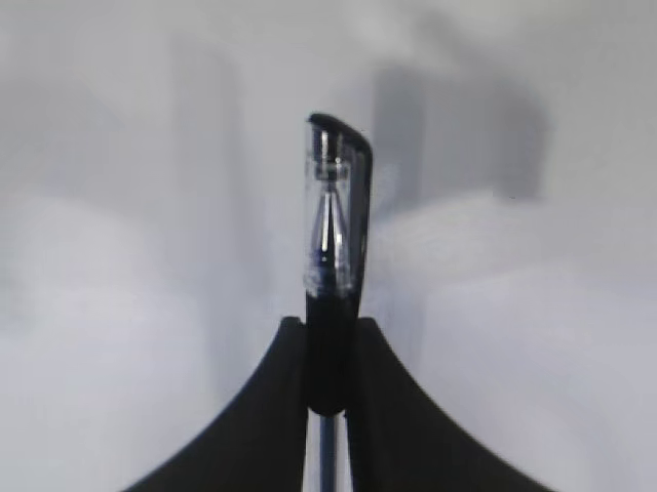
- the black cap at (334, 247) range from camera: 0.102 m
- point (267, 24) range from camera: 0.125 m
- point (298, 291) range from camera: 0.151 m
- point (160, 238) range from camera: 0.147 m
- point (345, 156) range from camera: 0.095 m
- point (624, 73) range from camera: 0.127 m
